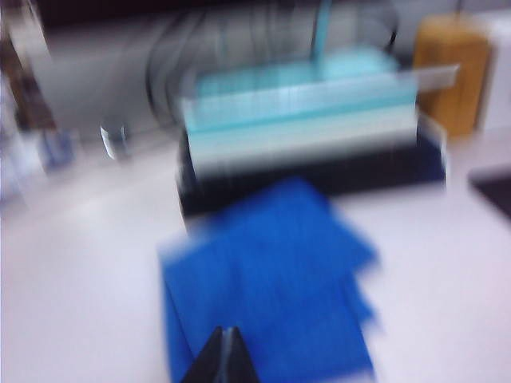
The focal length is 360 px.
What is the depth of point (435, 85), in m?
0.43
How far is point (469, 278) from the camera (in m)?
0.30
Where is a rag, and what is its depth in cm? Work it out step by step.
Pixel: (268, 278)
Edges: (162, 281), (357, 281)
Apparent span = 357 − 162 = 195 px
Physical span ≈ 17.3 cm
Distance from the camera = focal length × physical span ÷ apparent span = 360 × 17.3 ÷ 195 = 31.9 cm
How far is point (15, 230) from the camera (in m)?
0.46
